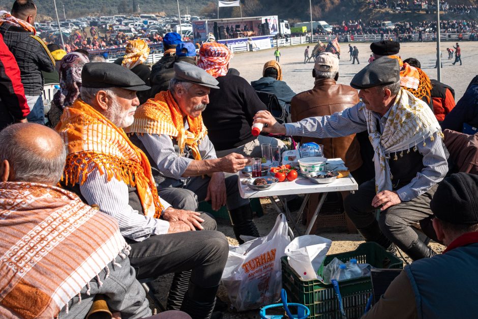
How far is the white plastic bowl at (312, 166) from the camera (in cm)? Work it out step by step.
Opposite edges: (299, 165), (326, 160)
Actual size: about 22.8 cm
Size in the image = sqrt((326 - 299)^2 + (165 - 160)^2) = 27 px
Focal length: about 460 px
Distance = focal length * actual size / size in the image = 460 * 22.8 / 27 = 388.4 cm
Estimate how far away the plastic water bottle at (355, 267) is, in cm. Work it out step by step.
Opposite edges: (351, 258), (356, 277)
Actual size: about 14.0 cm
Size in the image = sqrt((356 - 351)^2 + (277 - 258)^2) = 20 px
Distance = focal length * actual size / size in the image = 460 * 14.0 / 20 = 322.0 cm
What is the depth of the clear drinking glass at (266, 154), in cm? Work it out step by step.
Opposite edges: (265, 143), (267, 163)
Actual size: about 18.3 cm
Size in the image = sqrt((267 - 265)^2 + (163 - 143)^2) = 20 px
Distance = focal length * actual size / size in the image = 460 * 18.3 / 20 = 420.9 cm
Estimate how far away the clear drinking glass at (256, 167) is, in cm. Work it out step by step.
Opposite edges: (255, 157), (256, 177)
Actual size: about 16.1 cm
Size in the image = sqrt((256 - 255)^2 + (177 - 157)^2) = 20 px
Distance = focal length * actual size / size in the image = 460 * 16.1 / 20 = 370.3 cm
